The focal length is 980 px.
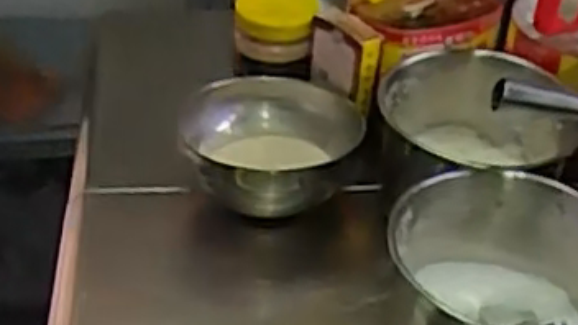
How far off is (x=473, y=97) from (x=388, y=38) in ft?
0.312

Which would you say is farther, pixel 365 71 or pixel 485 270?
pixel 365 71

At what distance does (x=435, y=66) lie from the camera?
0.772 metres

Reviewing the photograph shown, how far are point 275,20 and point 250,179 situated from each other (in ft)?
0.540

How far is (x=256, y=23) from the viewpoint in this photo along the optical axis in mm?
787

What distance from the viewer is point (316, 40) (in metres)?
0.779

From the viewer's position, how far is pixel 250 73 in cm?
79.7

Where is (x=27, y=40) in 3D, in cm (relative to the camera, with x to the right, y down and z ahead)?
(-37.8, -17.7, 141.0)

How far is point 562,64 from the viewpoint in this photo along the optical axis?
0.755 metres

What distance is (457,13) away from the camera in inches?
30.36

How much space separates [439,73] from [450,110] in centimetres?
4.6

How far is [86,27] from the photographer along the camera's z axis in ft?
4.491

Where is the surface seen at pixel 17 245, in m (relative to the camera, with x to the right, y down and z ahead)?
(-0.392, 0.120, 1.418)

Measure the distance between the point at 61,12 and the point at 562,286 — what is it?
0.902 meters

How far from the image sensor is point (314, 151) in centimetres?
77.5

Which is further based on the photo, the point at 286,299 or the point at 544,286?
the point at 286,299

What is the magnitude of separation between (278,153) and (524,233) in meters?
0.210

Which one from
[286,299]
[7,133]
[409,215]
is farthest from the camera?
[7,133]

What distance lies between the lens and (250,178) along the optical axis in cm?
70.6

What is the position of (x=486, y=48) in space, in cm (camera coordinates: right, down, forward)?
(16.0, -9.2, 79.5)

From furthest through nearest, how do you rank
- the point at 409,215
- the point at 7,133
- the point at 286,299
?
the point at 7,133, the point at 286,299, the point at 409,215

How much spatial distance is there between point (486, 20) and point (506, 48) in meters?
0.032

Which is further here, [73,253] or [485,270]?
[73,253]
